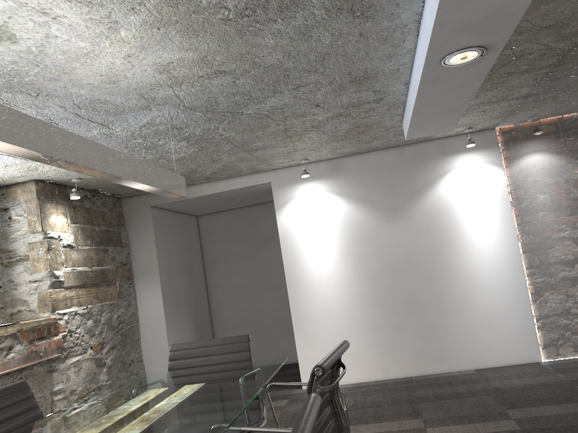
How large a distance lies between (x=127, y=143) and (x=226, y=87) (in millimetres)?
1076

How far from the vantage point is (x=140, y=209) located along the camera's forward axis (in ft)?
17.3

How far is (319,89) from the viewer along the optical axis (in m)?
2.94

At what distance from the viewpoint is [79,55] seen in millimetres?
2087

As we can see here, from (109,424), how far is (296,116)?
2235 mm

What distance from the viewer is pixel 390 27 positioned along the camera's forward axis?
2269mm

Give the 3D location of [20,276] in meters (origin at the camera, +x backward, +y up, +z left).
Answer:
(-3.93, -0.47, 2.08)

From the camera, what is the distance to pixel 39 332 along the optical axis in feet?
12.0

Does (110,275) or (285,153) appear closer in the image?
(285,153)

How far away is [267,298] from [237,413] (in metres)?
4.68

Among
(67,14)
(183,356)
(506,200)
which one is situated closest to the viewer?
(67,14)

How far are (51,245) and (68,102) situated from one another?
5.96 feet

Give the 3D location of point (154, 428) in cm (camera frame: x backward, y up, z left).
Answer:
(-167, -70, 44)

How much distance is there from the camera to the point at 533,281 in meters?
4.37

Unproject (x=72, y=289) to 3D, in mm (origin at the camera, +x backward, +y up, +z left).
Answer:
(-4172, -598, 1777)

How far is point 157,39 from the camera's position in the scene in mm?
2048

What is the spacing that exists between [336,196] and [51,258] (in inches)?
101

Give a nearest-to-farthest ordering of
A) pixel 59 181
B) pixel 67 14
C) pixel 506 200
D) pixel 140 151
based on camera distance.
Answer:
pixel 67 14 < pixel 140 151 < pixel 59 181 < pixel 506 200

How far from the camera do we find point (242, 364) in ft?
8.60

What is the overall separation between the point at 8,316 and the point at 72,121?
195cm

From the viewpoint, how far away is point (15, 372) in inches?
133

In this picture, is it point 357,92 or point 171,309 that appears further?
point 171,309

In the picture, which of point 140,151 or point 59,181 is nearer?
point 140,151
